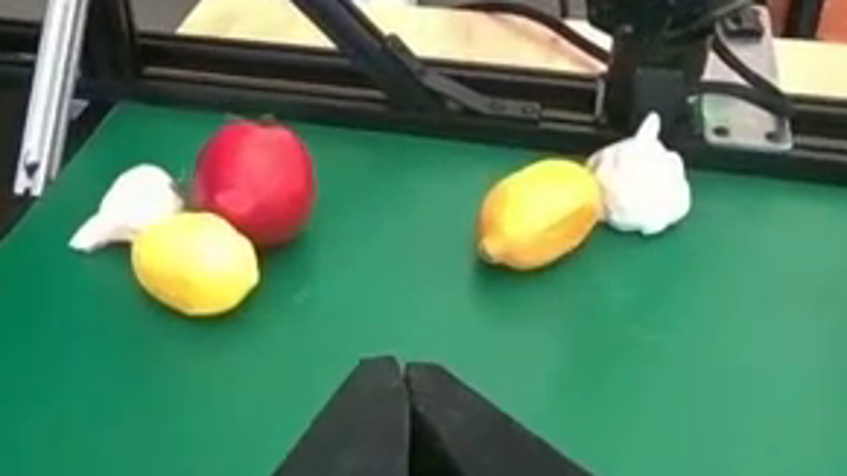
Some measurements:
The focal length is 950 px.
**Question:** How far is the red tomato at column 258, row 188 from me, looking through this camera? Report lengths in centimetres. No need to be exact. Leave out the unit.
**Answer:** 50

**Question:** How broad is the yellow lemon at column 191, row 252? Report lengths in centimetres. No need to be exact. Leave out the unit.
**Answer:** 6

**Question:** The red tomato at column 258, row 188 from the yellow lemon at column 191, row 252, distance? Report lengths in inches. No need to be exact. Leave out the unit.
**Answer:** 2

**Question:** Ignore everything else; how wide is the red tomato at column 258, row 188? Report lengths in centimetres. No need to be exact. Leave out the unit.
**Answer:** 7

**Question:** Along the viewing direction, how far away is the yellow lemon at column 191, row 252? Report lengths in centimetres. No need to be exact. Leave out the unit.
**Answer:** 48

